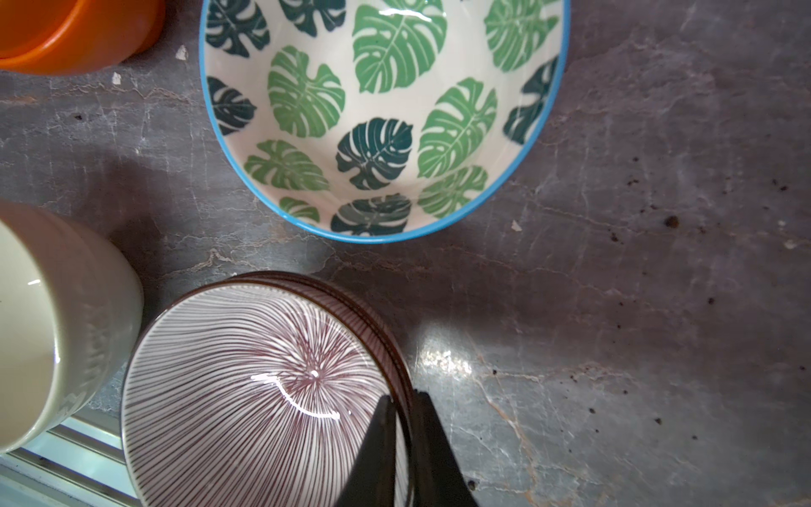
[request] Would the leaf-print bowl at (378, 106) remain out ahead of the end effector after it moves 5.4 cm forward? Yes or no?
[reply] Yes
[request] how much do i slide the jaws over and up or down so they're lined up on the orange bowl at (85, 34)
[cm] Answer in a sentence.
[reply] To point right at the orange bowl at (85, 34), I need to shift 13.9 cm to the left and 11.1 cm up.
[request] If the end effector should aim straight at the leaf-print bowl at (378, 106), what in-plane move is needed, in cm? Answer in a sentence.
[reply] The planar move that aligns the end effector with the leaf-print bowl at (378, 106) is 1.2 cm to the left and 8.4 cm up.
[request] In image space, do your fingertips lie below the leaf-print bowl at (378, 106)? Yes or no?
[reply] Yes.
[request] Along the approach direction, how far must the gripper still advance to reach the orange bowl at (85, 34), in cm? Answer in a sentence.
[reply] The approach depth from the fingertips to the orange bowl at (85, 34) is about 8.6 cm.
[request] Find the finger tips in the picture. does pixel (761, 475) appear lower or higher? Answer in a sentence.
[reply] Pixel (761, 475) is lower in the picture.
